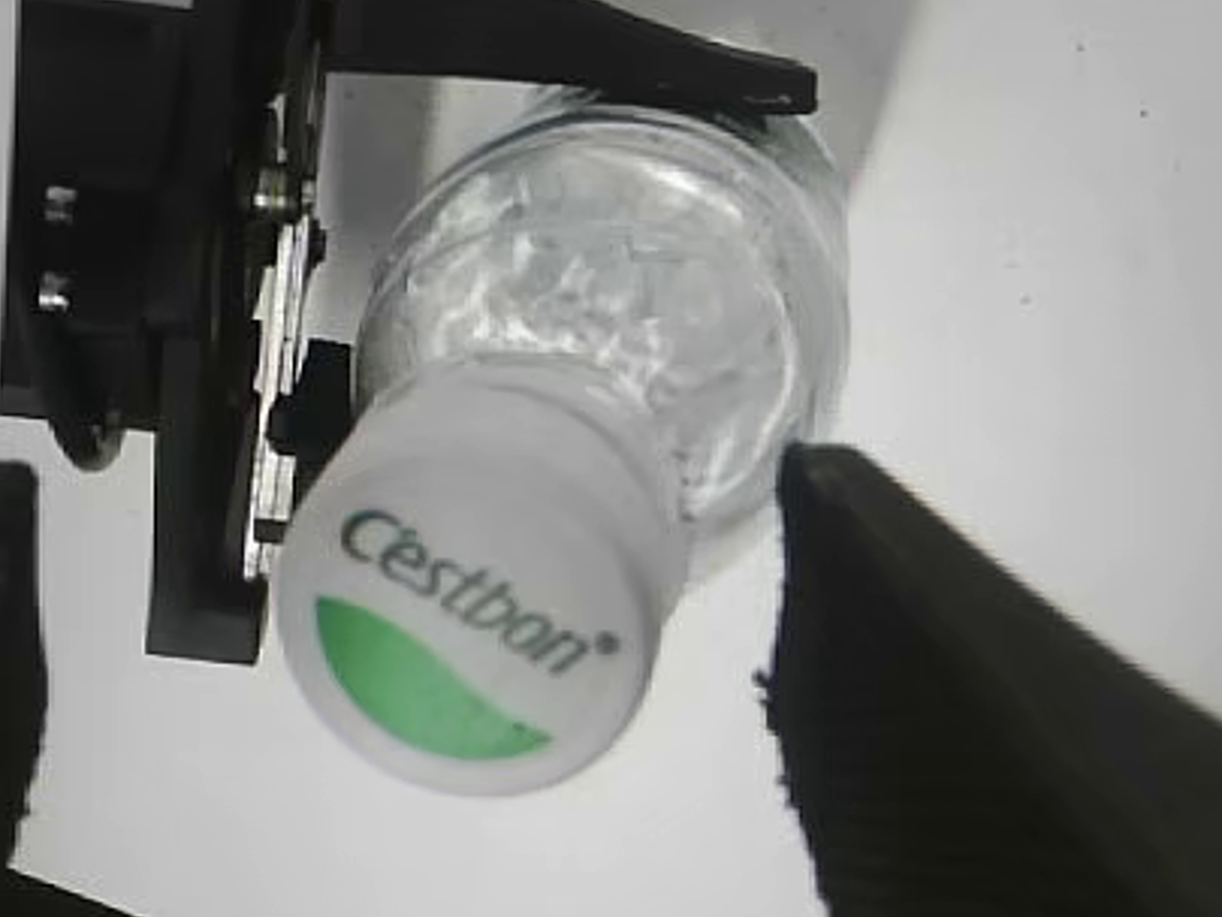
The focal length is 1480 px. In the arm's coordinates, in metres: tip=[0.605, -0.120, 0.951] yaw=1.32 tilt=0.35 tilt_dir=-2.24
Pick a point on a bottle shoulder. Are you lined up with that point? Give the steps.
Bottle shoulder: pixel (617, 285)
Spot straight below the gripper: (409, 570)
Offset right in the image ≈ 0.008 m
Offset up in the image ≈ 0.009 m
Image right, in the arm's axes = (cos(yaw), sin(yaw)) = (cos(1.32), sin(1.32)) = (0.248, 0.969)
Image up, in the arm's axes = (-sin(yaw), cos(yaw)) = (-0.969, 0.248)
Move = offset right · image right + offset up · image up = 0.008 · (0.248, 0.969) + 0.009 · (-0.969, 0.248) = (-0.007, 0.010) m
Goal = tip + move = (0.605, -0.120) + (-0.007, 0.010) = (0.598, -0.110) m
Distance to move = √((-0.007)² + 0.010²) = 0.012 m
Lined up (within 0.02 m)? 0.012 < 0.02, so yes
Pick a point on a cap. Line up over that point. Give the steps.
Cap: pixel (487, 613)
Spot straight below the gripper: (409, 570)
Offset right in the image ≈ 0.008 m
Offset up in the image ≈ -0.001 m
Image right, in the arm's axes = (cos(yaw), sin(yaw)) = (cos(1.32), sin(1.32)) = (0.248, 0.969)
Image up, in the arm's axes = (-sin(yaw), cos(yaw)) = (-0.969, 0.248)
Move = offset right · image right + offset up · image up = 0.008 · (0.248, 0.969) + (-0.001) · (-0.969, 0.248) = (0.003, 0.008) m
Goal = tip + move = (0.605, -0.120) + (0.003, 0.008) = (0.608, -0.112) m
Distance to move = √(0.003² + 0.008²) = 0.009 m
Already lined up (within 0.02 m)? 0.009 < 0.02, so yes
